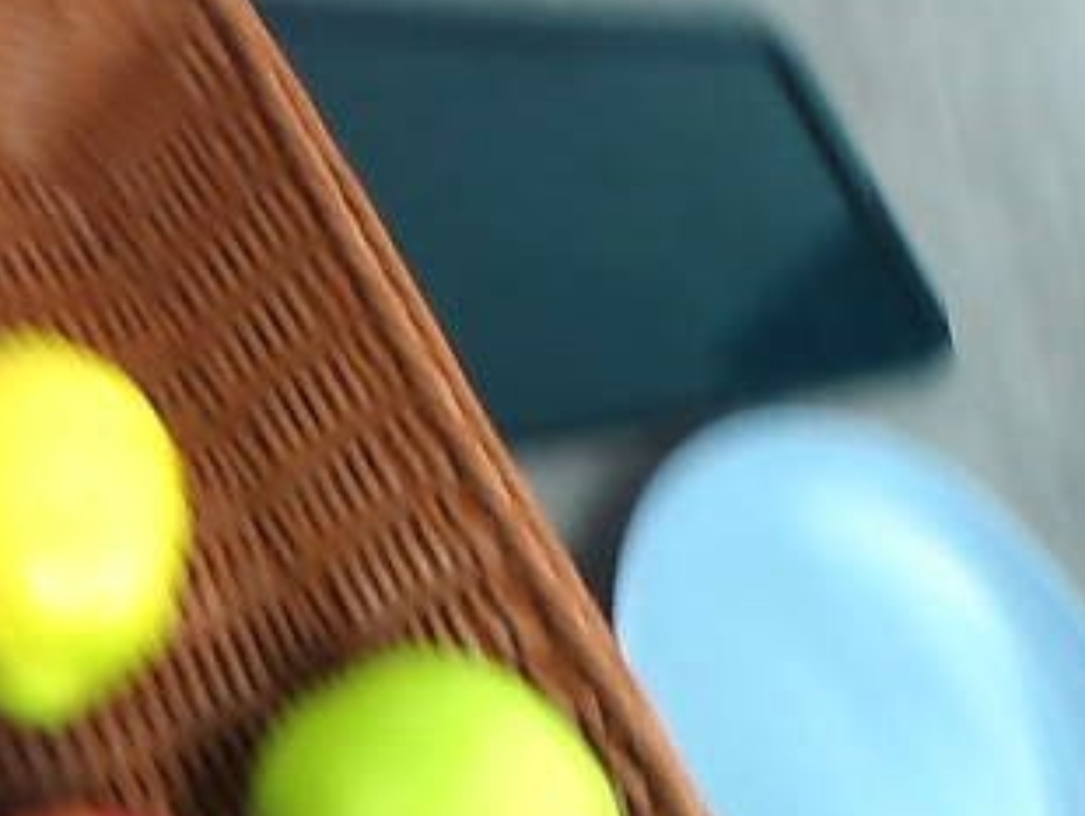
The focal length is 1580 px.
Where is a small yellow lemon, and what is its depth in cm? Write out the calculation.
Location: (29, 527)
Edge pixels: (33, 330), (33, 726)
Span in pixels = 726 - 330 = 396 px
Physical span ≈ 7.8 cm
Distance from the camera = focal length · physical span / span in pixels = 1580 · 7.8 / 396 = 31.1 cm
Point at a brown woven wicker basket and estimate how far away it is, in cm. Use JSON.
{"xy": [376, 488], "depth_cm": 36.4}
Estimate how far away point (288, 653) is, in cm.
36.5
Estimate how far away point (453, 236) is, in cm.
46.4
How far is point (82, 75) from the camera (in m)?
0.383
